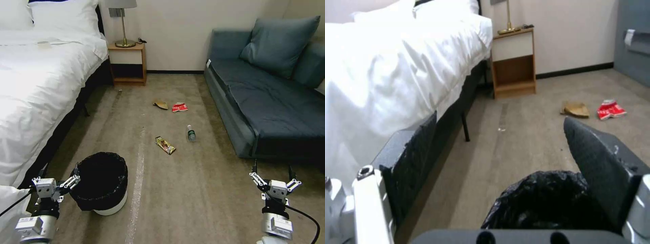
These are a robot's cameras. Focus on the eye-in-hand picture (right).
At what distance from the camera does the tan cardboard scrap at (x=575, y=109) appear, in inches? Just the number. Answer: 43.0
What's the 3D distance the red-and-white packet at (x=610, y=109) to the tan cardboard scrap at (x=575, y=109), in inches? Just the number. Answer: 7.9
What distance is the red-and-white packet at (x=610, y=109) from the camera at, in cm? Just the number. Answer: 103.2
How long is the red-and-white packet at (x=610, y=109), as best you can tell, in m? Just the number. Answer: 0.149
